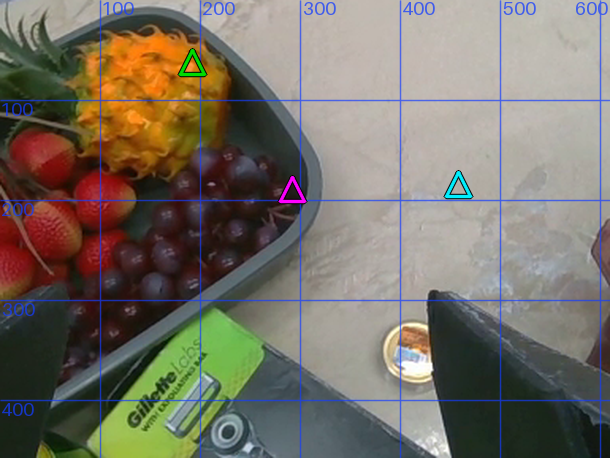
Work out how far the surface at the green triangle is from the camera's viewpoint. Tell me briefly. About 38.7 cm from the camera.
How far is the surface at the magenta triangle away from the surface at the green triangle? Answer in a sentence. I'd say 10.3 cm.
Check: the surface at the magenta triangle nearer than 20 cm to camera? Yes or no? no
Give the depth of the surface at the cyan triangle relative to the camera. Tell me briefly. 43.6 cm from the camera.
